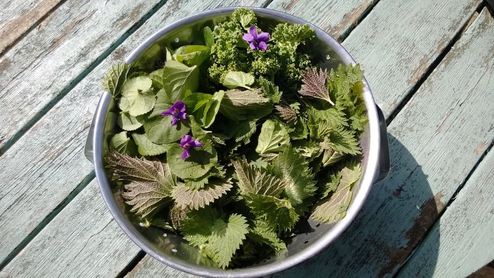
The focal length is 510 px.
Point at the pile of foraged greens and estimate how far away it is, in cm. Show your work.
Position in the image: (237, 139)
Edges: (107, 160), (364, 117)
Size in the image = √((364 - 107)² + (160 - 117)²) = 261 px
Physical size ≈ 22.7 cm
Depth = focal length × physical size / size in the image = 510 × 22.7 / 261 = 44.4 cm
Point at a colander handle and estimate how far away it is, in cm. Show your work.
Position in the image: (383, 148)
Edges: (377, 105), (383, 179)
Size in the image = √((383 - 377)² + (179 - 105)²) = 74 px
Physical size ≈ 6.7 cm
Depth = focal length × physical size / size in the image = 510 × 6.7 / 74 = 46.2 cm
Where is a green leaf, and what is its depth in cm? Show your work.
Position in the image: (143, 182)
Edges: (109, 151), (166, 203)
Size in the image = √((166 - 109)² + (203 - 151)²) = 77 px
Physical size ≈ 6.7 cm
Depth = focal length × physical size / size in the image = 510 × 6.7 / 77 = 44.4 cm
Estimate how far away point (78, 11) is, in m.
0.59
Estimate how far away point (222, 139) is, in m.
0.45
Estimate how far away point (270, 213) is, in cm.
43.2
